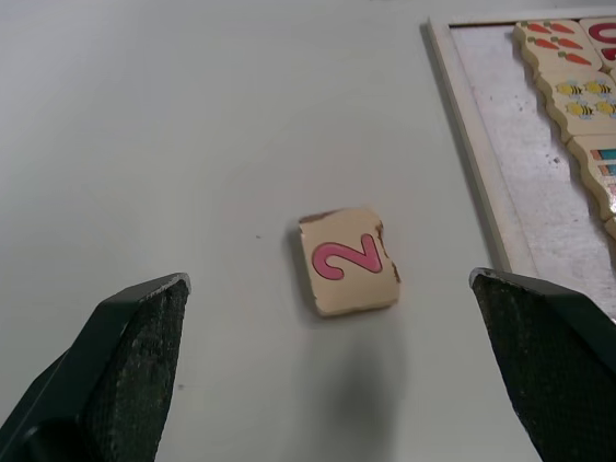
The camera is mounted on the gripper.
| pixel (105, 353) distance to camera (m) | 0.062 |
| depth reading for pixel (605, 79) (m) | 0.181 |
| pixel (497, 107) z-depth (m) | 0.176 |
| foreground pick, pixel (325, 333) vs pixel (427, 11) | pixel (325, 333) |
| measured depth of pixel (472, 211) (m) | 0.150 |
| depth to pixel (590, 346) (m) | 0.065 |
